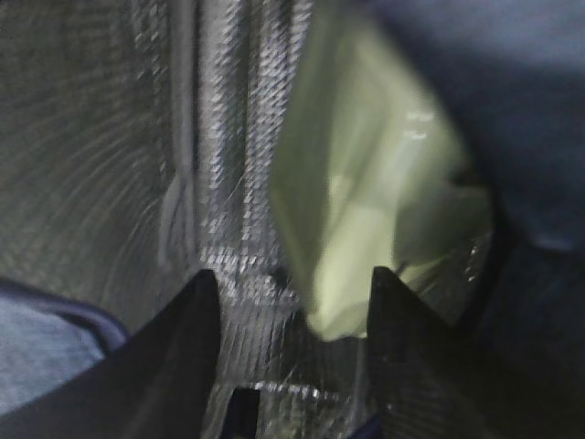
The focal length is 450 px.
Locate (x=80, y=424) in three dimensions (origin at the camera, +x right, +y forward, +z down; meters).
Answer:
(-0.027, 0.057, 0.028)

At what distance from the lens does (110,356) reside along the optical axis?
0.077 metres

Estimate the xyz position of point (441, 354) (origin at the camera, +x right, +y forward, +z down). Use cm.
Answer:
(2.5, 7.8, 2.6)

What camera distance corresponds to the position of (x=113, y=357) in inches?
3.03

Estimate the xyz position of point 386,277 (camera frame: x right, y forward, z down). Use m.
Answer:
(0.022, 0.108, 0.018)

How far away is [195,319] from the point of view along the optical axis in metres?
0.091

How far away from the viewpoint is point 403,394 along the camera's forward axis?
0.087 meters

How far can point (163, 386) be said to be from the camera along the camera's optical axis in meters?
0.069

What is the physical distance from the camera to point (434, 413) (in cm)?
6.9

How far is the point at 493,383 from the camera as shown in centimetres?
6.9

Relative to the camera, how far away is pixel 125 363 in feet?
0.244

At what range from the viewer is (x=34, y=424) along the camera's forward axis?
0.187ft
